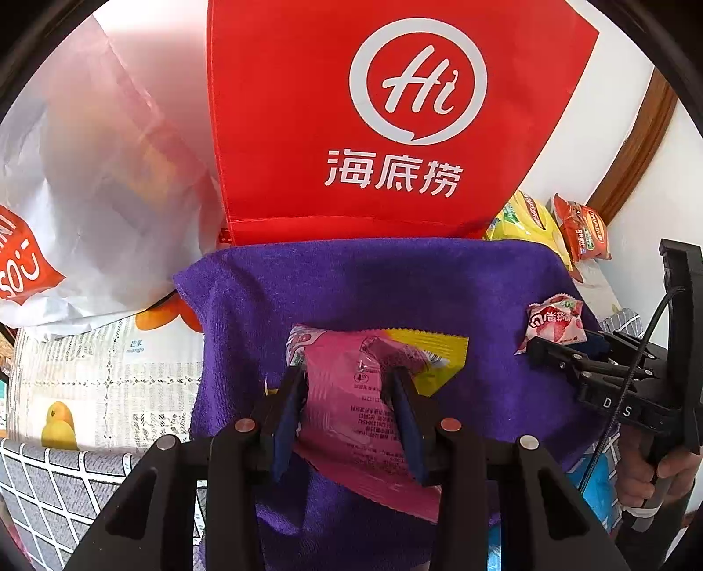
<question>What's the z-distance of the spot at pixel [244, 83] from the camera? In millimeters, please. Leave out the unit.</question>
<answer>91</answer>
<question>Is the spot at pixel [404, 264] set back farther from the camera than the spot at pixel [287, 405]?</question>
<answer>yes</answer>
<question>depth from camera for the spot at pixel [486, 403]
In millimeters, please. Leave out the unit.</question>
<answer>172</answer>
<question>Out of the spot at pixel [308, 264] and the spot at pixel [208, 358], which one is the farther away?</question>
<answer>spot at pixel [308, 264]</answer>
